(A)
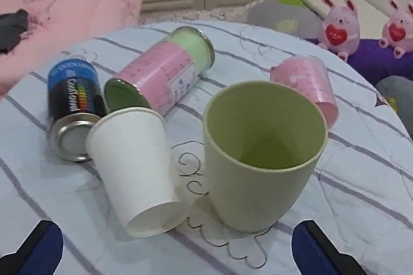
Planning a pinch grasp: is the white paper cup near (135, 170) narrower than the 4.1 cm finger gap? No
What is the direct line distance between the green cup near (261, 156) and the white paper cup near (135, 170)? About 10 cm
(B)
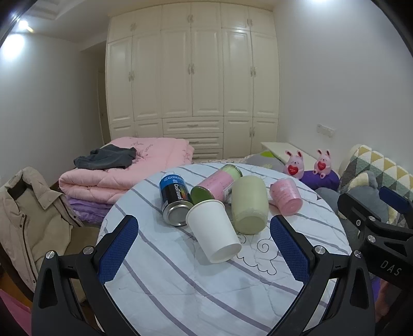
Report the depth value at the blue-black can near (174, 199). About 28 cm
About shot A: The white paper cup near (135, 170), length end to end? About 10 cm
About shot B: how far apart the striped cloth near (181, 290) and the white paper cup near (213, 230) About 10 cm
